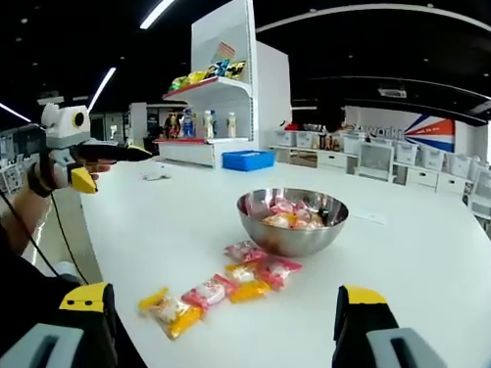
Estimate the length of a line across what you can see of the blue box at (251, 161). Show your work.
Real span ~ 30.6 cm
Edge pixels: (222, 161), (273, 161)
Apparent span = 273 - 222 = 51 px
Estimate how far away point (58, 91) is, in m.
4.018
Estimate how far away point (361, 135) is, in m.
1.895
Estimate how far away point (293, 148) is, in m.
2.721
